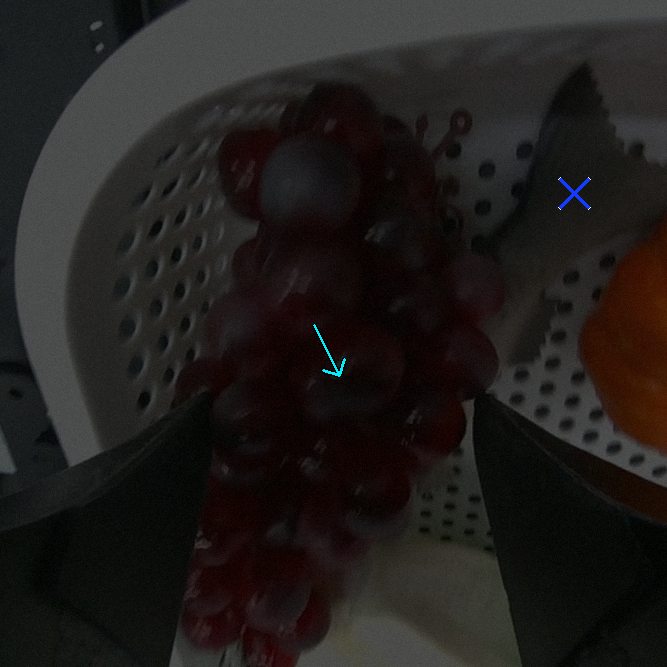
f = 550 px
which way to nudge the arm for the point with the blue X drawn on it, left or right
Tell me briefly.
Right, I think.
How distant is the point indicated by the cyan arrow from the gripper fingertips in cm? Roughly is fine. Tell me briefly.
4 cm away.
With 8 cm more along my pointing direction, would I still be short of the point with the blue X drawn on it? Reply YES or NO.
NO.
